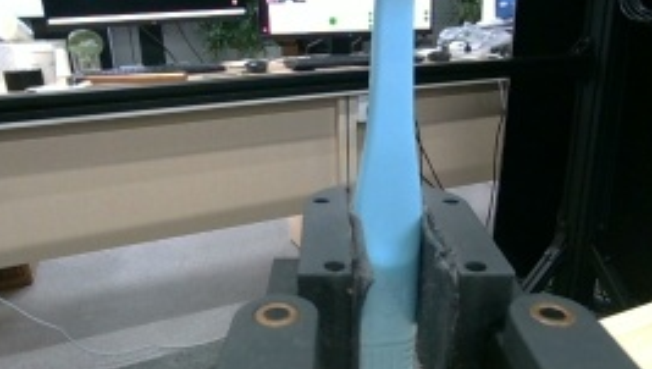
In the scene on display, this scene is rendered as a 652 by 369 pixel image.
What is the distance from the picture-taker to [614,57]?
1219 millimetres

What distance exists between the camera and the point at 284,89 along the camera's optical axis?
997mm

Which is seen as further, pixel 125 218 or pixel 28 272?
pixel 28 272

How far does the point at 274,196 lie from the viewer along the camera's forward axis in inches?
62.02

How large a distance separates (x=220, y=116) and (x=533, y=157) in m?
0.837

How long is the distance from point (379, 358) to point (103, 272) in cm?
206.0

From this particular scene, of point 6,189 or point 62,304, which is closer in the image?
point 6,189

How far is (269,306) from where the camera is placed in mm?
73

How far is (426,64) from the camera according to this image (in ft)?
3.522

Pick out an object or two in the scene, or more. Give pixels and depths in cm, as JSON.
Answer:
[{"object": "toothbrush", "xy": [389, 145], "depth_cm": 9.0}]

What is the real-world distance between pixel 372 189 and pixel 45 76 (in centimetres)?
153.1

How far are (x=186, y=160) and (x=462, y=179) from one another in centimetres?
92.9

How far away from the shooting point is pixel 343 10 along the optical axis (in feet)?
5.806

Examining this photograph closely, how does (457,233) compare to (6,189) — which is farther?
(6,189)

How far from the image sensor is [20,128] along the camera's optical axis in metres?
1.223

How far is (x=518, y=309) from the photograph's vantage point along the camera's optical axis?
0.072 meters

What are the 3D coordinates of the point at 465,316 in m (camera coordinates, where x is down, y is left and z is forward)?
(0.019, -0.020, 0.076)

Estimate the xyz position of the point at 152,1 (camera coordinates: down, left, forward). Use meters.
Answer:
(-0.573, 0.542, 1.680)
